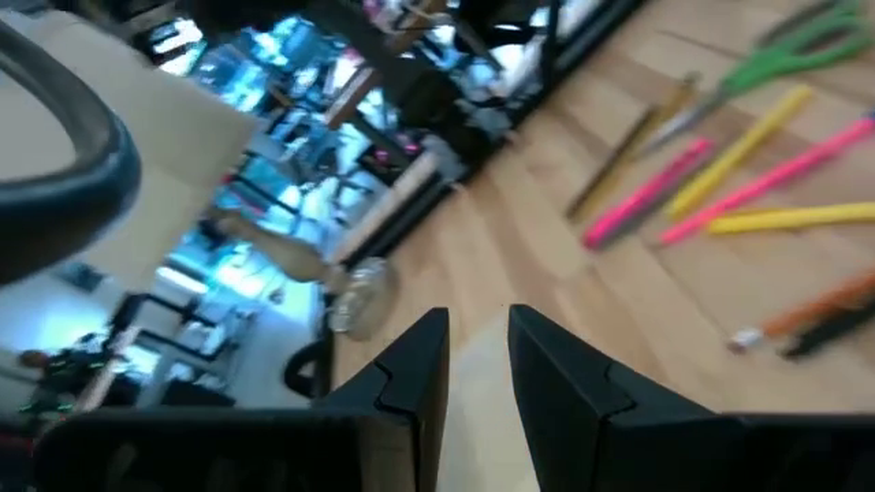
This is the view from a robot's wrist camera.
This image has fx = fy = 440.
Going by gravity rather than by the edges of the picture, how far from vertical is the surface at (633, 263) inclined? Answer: about 90 deg
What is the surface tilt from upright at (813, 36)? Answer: about 87 deg
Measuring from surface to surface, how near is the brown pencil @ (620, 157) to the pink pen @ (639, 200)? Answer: about 29 millimeters
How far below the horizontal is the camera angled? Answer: about 30 deg
